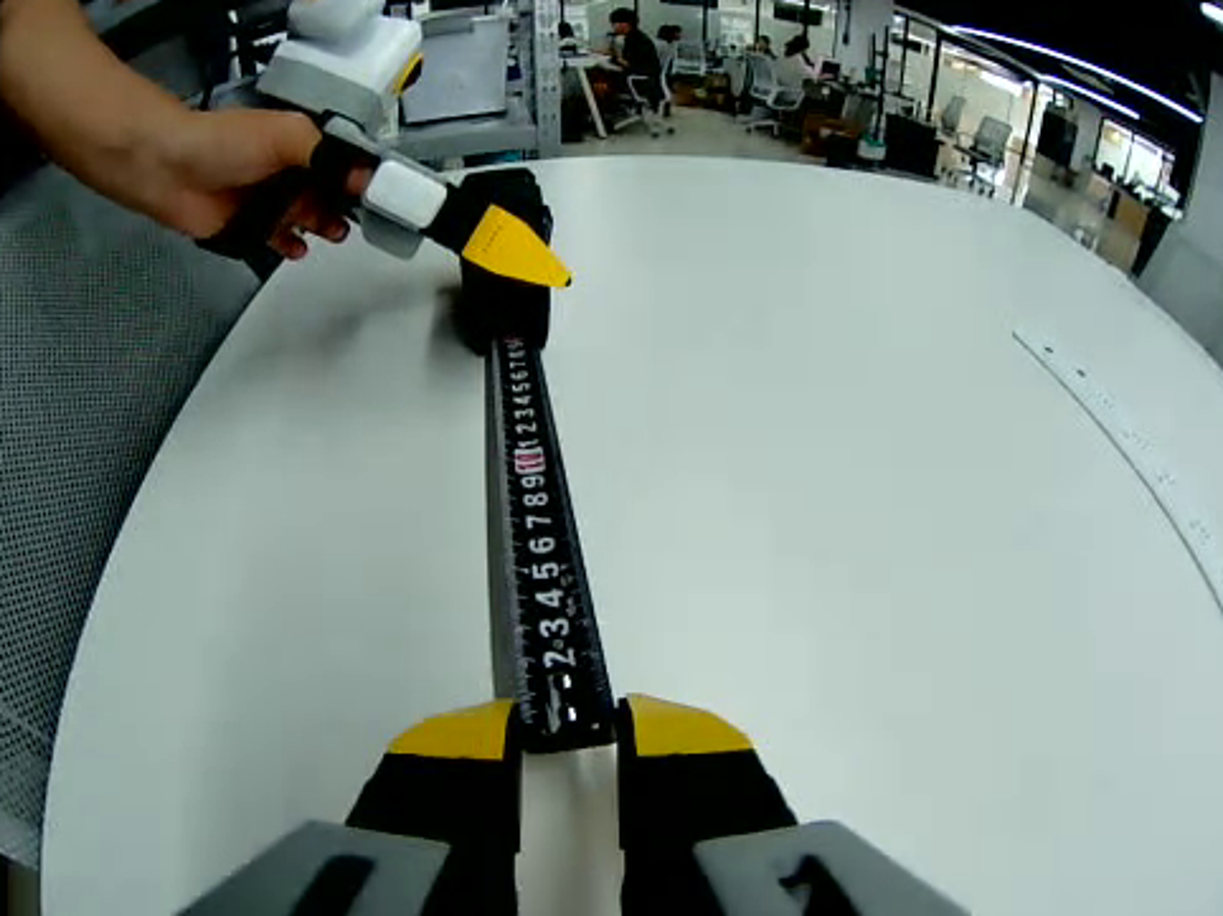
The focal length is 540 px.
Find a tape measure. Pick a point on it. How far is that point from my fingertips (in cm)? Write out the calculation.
Where the fingertips would meet: pixel (591, 691), depth ≈ 12.5 cm
Tape measure: pixel (546, 607), depth ≈ 14.0 cm
Ahead = object depth - fingertip depth = 14.0 - 12.5 = 1.5 cm
Right of the fingertips ≈ -1.2 cm
Down from the fingertips ≈ -1.8 cm
Distance = √(ahead² + right² + down²) = √(1.5² + (-1.2)² + (-1.8)²) = 2.6 cm
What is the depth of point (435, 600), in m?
0.17
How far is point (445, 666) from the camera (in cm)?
15.4
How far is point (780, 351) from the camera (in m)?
0.28
